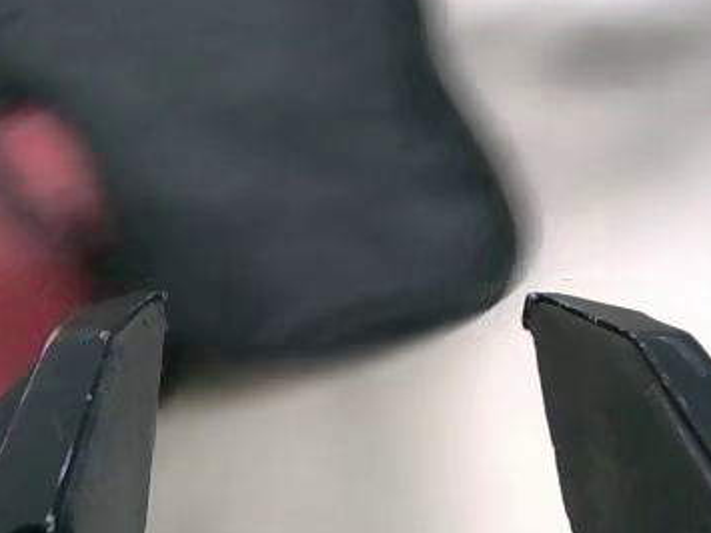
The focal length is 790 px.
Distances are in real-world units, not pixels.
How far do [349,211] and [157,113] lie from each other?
0.069m

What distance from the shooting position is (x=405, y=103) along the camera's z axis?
0.824 feet

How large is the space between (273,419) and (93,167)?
91 mm

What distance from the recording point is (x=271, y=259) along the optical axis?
0.210 metres

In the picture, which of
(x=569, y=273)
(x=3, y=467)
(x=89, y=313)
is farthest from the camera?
(x=569, y=273)

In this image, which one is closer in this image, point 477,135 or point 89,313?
point 89,313

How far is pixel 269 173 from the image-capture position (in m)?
0.226

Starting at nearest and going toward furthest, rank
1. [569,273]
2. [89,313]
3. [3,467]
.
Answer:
1. [3,467]
2. [89,313]
3. [569,273]

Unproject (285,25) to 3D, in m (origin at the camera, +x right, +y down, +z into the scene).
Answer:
(-0.024, -0.084, 0.270)

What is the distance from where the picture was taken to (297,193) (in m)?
0.222

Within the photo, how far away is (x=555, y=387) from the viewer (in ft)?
0.332

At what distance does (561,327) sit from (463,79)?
177mm

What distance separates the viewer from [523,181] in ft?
0.769

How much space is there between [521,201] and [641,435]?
0.518 feet

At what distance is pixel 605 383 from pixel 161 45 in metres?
0.212

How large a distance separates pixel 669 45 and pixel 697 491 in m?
0.242

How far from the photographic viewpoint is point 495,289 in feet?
0.687

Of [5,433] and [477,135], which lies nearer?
[5,433]

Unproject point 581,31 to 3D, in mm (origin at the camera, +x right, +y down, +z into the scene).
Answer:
(79, -83, 280)

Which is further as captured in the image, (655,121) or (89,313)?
(655,121)

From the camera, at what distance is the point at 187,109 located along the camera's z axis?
24.0 centimetres

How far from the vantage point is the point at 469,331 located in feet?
0.664

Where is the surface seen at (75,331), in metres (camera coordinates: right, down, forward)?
(-0.028, 0.007, 0.077)
